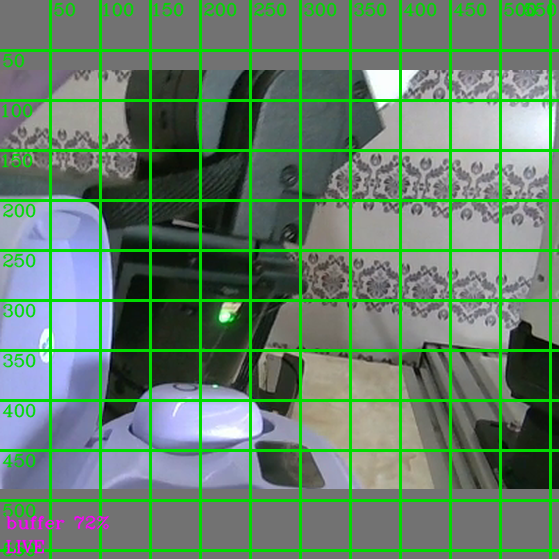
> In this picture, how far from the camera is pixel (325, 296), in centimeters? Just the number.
75
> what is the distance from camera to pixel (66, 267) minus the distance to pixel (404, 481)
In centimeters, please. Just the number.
-36
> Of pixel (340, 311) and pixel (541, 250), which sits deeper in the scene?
pixel (340, 311)
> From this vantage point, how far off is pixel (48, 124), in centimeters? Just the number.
72
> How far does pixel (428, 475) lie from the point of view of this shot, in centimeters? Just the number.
45
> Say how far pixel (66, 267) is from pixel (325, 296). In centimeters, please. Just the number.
67
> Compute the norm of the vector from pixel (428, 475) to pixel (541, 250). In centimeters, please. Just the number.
20
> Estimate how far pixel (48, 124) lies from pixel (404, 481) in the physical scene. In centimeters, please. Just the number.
63
